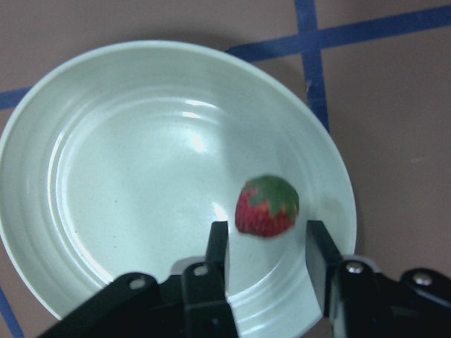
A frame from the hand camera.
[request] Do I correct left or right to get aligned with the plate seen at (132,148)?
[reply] left
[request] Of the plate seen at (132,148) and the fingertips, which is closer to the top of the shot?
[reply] the plate seen at (132,148)
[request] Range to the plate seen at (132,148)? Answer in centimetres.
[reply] about 20.2 cm
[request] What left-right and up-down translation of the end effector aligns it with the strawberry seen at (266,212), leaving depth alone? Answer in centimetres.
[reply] 0.0 cm left, 0.6 cm up
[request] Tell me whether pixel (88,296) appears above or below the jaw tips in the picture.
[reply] below
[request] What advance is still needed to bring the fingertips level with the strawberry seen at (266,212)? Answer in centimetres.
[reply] about 2.3 cm
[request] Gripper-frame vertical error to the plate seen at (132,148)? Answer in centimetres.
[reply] 3.5 cm up
